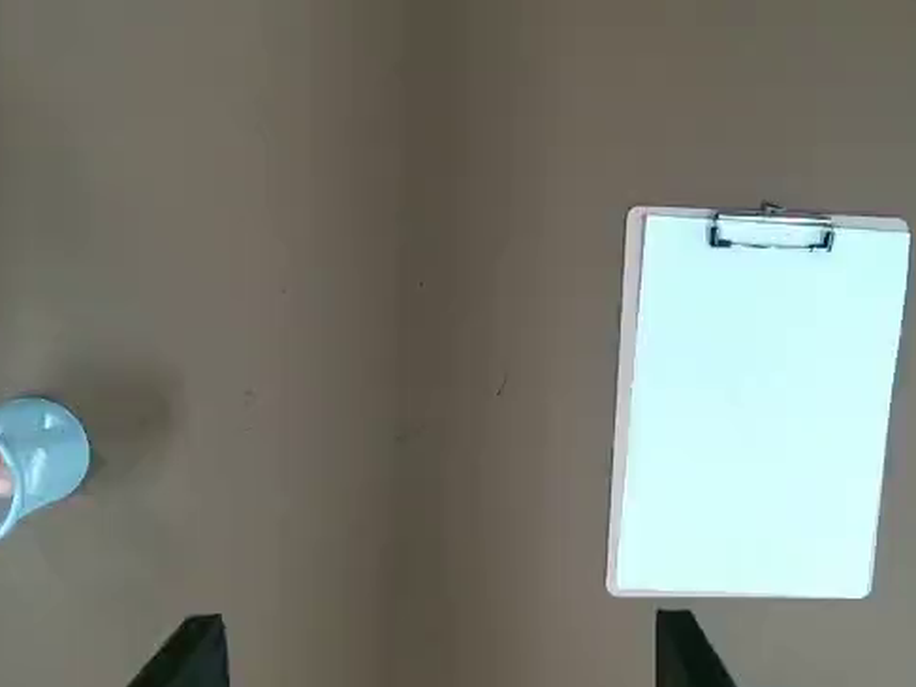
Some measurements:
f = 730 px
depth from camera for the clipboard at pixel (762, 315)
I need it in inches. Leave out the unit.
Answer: 22.5
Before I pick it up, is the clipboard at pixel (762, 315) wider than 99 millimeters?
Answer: yes
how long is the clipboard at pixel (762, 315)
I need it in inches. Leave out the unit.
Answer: 12.4
